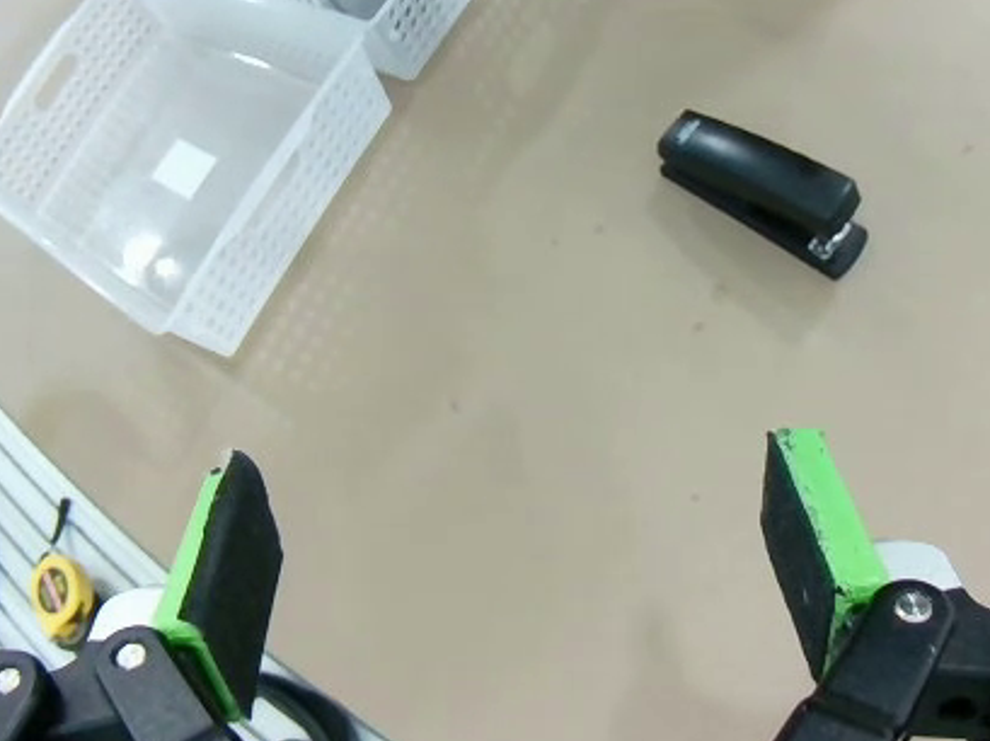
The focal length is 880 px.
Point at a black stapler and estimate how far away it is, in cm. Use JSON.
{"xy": [773, 187], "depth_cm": 42.4}
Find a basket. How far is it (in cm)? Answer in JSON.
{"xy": [175, 144], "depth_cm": 58.5}
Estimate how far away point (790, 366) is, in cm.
43.5
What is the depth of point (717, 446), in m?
0.42
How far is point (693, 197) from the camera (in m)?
0.49
